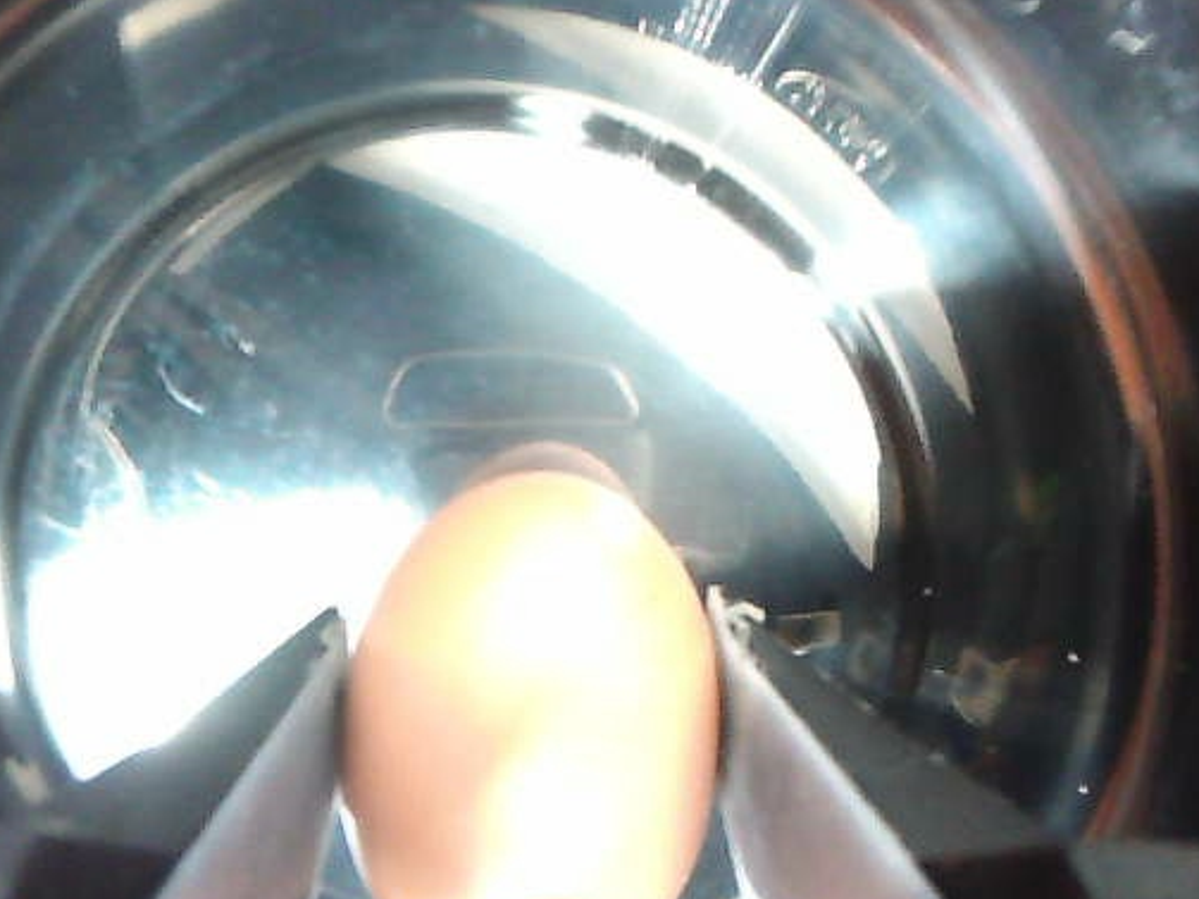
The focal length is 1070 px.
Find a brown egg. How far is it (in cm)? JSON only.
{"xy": [532, 709], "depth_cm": 10.3}
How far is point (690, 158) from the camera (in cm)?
15.6
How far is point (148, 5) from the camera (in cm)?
12.8
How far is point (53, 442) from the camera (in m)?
0.16
